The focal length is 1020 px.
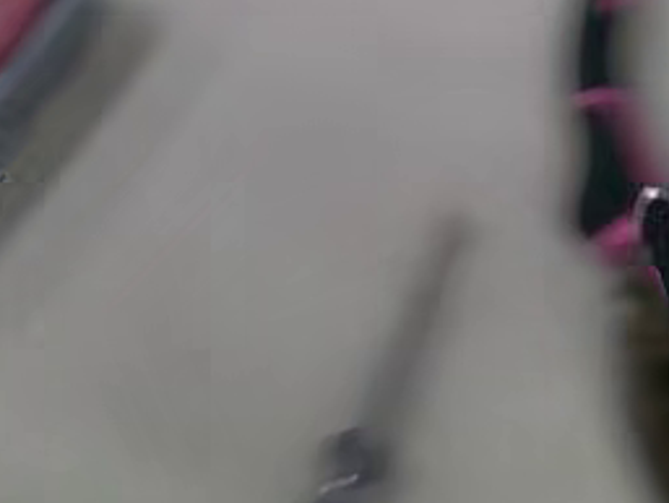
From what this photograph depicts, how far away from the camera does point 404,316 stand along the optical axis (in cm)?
22.7

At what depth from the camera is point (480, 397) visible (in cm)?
21.7

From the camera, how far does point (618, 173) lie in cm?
23.2

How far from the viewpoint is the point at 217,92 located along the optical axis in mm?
263

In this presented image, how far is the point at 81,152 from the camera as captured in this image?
0.254 meters

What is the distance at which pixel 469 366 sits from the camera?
220mm

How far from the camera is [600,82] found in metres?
0.246
